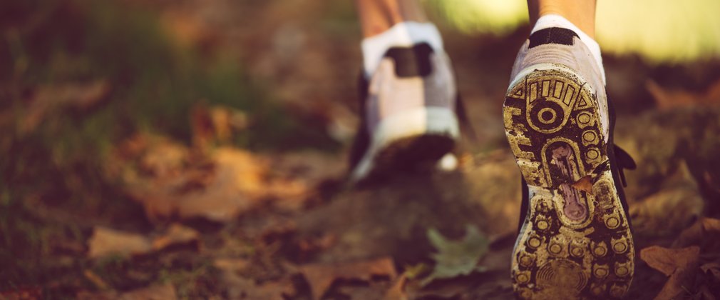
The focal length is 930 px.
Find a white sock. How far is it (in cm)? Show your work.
Position in the image: (398, 41)
Edges: (362, 53), (437, 28)
Size in pixels = sqrt((437 - 362)^2 + (53 - 28)^2) = 79 px
Actual size: about 7.3 cm
Distance = focal length * actual size / size in pixels = 930 * 7.3 / 79 = 85.9 cm
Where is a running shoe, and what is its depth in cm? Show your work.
Position in the image: (405, 113)
Edges: (364, 181), (435, 51)
Size in pixels = sqrt((435 - 364)^2 + (181 - 51)^2) = 148 px
Actual size: about 13.4 cm
Distance = focal length * actual size / size in pixels = 930 * 13.4 / 148 = 84.2 cm
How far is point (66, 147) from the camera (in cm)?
102.3
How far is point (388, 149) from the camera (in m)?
0.84
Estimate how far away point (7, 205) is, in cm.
88.2
